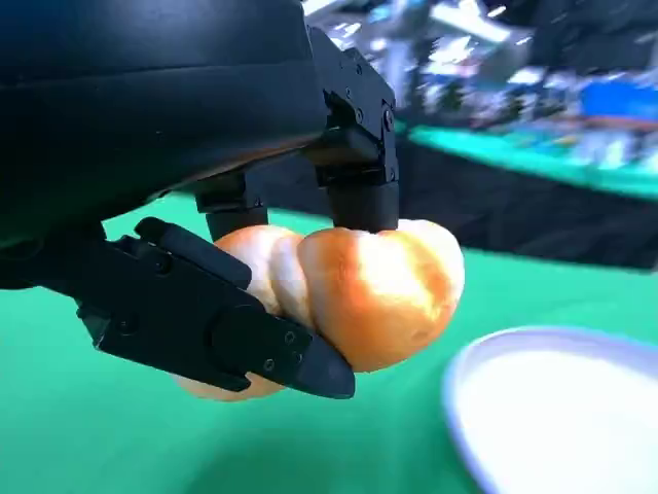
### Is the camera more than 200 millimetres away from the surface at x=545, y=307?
Yes.

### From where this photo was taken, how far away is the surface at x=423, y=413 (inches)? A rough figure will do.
~9 inches.

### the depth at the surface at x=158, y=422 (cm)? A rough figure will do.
~20 centimetres.

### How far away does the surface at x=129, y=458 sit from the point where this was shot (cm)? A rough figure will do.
~18 centimetres.

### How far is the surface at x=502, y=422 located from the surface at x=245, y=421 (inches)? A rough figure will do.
~5 inches.

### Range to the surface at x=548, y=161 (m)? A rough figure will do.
~0.91 metres.

